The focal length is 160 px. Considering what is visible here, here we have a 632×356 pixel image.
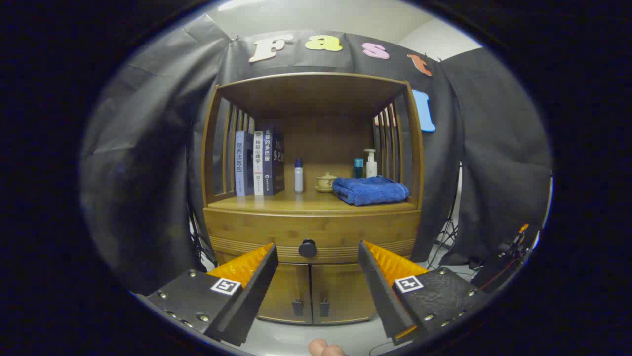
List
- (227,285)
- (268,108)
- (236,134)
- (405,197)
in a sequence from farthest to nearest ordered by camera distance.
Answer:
(268,108)
(236,134)
(405,197)
(227,285)

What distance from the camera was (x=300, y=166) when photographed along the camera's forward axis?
0.587 metres

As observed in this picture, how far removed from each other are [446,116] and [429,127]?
20.3cm

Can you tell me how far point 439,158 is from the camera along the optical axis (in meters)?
0.709

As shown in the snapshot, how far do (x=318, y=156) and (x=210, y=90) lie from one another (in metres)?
0.726

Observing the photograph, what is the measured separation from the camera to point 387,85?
347 mm

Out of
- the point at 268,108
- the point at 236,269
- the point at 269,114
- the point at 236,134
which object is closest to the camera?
the point at 236,269

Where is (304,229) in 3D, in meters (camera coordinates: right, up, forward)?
(-0.031, -0.108, 0.330)

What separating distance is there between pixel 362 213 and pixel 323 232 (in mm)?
96

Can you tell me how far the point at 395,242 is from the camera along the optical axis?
33.4 centimetres

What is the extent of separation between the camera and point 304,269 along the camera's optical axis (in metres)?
0.338

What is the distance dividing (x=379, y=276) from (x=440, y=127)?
1.007m

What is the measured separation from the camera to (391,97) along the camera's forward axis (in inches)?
16.74

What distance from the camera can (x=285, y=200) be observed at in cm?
43.7

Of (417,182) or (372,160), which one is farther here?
(372,160)

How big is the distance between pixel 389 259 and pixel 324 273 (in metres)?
0.297

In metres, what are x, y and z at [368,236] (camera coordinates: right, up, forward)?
(0.110, -0.132, 0.331)

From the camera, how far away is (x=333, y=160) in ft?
2.255

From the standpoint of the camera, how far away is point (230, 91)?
0.353 m

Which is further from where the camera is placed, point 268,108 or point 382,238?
point 268,108

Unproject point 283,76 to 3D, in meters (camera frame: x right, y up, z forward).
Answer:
(-0.093, 0.323, 0.322)

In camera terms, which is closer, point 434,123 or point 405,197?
point 405,197

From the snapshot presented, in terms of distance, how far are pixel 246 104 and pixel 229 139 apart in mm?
158
